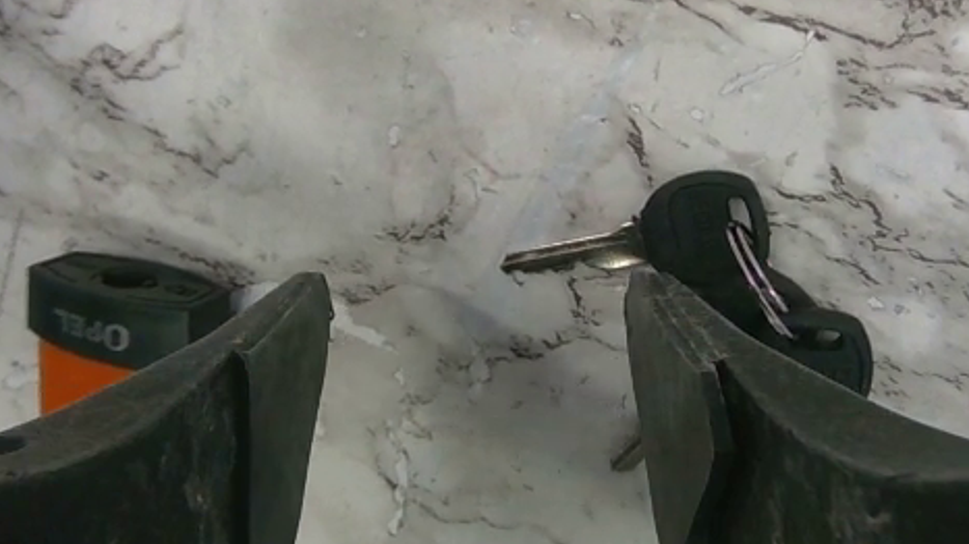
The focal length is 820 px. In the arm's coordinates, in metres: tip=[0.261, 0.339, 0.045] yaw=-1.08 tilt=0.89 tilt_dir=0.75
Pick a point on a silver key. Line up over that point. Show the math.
Silver key: at (619, 248)
Going straight down, the gripper lands at: (515, 271)
Gap right in the picture: about 0.022 m
Gap up in the picture: about 0.005 m
Picture right, in the arm's axes = (cos(yaw), sin(yaw)) = (cos(-1.08), sin(-1.08)) = (0.471, -0.882)
Picture up, in the arm's axes = (-sin(yaw), cos(yaw)) = (0.882, 0.471)
Move = gap right * picture right + gap up * picture up = 0.022 * (0.471, -0.882) + 0.005 * (0.882, 0.471) = (0.015, -0.017) m
New position = tip + move = (0.261, 0.339) + (0.015, -0.017) = (0.276, 0.322) m
Distance to move = sqrt(0.015^2 + (-0.017)^2) = 0.023 m
Lined up already (within 0.02 m)? 0.023 >= 0.02, so no
